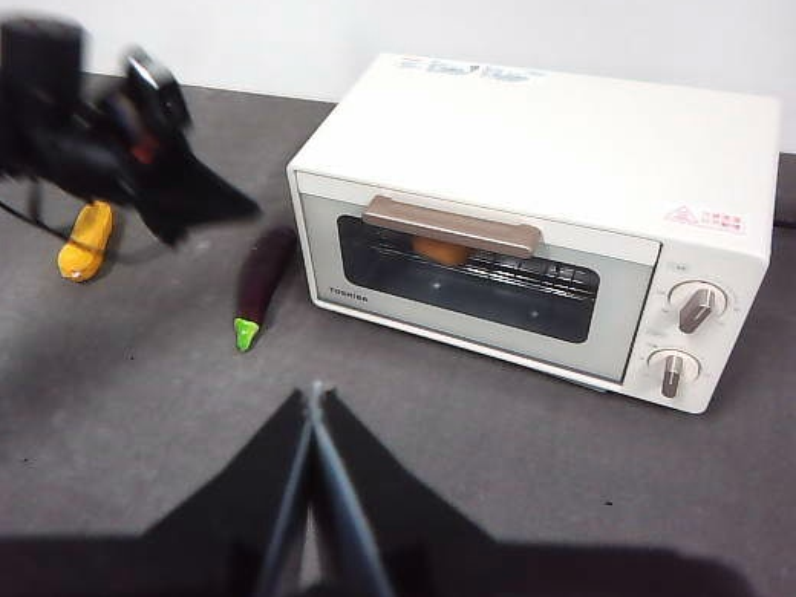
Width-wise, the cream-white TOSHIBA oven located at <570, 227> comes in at 36 cm.
